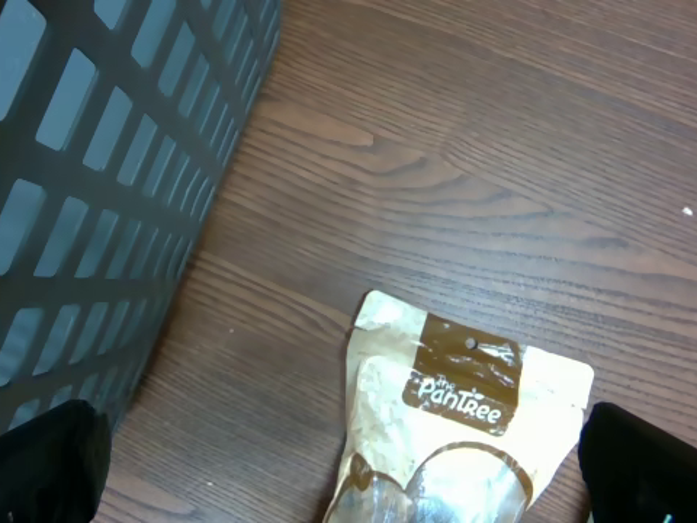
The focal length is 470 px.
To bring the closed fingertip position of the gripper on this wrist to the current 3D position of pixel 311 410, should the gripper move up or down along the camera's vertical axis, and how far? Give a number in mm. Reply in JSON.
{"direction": "down", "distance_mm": 67}

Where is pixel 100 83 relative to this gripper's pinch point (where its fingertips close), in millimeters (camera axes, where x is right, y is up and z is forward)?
(-71, 89, 46)

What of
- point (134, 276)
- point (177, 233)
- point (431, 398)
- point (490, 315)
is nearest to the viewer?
point (134, 276)

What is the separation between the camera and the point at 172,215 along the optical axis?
0.808ft

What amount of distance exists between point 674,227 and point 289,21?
305 millimetres

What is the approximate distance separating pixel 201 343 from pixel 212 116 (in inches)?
6.18

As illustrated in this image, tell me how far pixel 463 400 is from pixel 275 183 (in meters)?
0.192

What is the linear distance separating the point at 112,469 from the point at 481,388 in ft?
0.844

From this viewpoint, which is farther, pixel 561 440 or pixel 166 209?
pixel 561 440

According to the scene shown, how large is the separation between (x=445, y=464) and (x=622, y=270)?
175 mm

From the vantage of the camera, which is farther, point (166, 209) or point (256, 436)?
point (256, 436)

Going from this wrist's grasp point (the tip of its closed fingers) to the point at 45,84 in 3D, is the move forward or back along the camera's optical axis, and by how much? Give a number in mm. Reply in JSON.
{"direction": "forward", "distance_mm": 23}

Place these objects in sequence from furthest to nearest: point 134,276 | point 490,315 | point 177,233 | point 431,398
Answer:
point 490,315, point 431,398, point 177,233, point 134,276

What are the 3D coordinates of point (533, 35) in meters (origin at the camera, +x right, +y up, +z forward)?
(0.131, 0.160, 0.339)

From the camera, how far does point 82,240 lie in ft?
0.544

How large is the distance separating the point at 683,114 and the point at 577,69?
0.078m

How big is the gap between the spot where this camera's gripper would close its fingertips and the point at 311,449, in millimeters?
243

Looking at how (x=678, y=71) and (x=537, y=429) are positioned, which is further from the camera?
(x=678, y=71)

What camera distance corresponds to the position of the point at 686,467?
0.227ft

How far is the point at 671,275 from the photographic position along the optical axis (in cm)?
32.4

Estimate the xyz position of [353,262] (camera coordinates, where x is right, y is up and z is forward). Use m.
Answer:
(0.003, -0.001, 0.327)

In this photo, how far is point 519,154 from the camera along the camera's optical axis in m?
0.332

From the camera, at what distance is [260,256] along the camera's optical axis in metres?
0.328

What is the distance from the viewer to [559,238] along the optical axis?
1.073 ft

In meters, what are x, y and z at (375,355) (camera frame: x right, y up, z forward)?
(0.017, -0.060, 0.304)

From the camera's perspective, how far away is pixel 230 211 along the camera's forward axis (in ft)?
1.084

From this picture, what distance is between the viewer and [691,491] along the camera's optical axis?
67 mm
